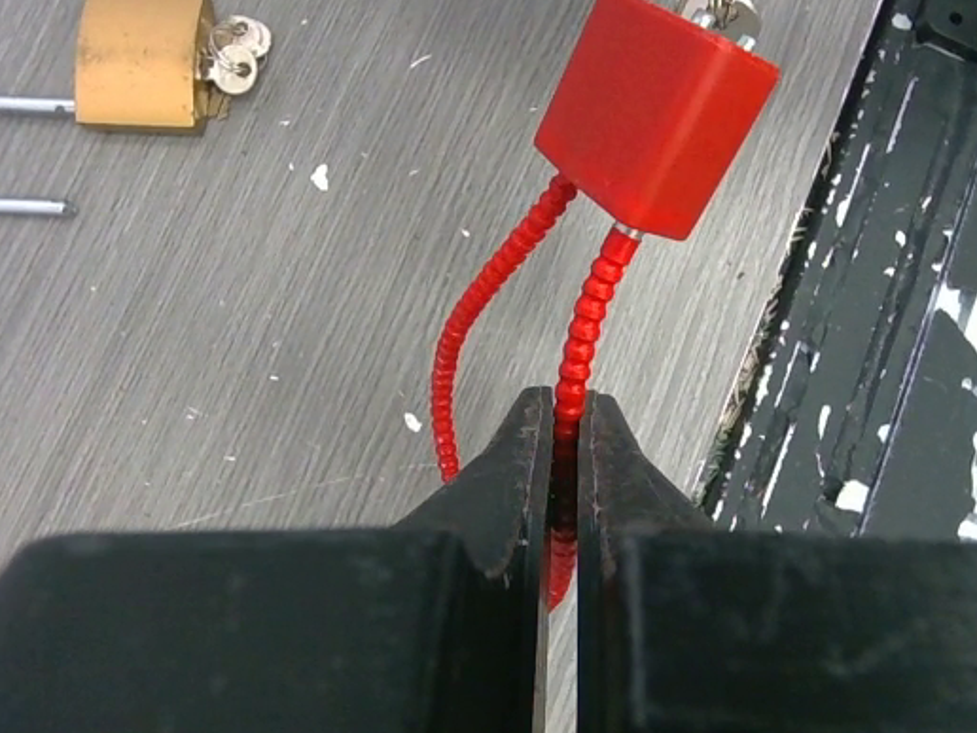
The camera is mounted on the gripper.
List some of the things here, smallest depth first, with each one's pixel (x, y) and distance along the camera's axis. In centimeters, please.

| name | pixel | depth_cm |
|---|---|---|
| silver key | [233, 69] | 29.3 |
| silver key | [252, 35] | 30.2 |

